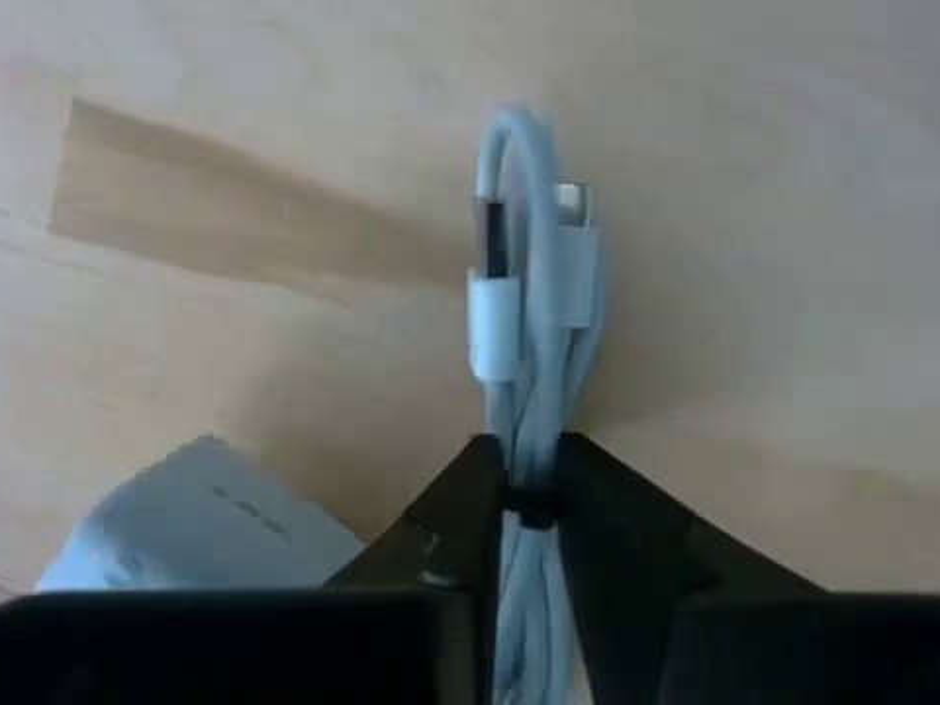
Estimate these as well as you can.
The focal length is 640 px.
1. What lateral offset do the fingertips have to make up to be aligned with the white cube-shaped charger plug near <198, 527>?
left: 0.054 m
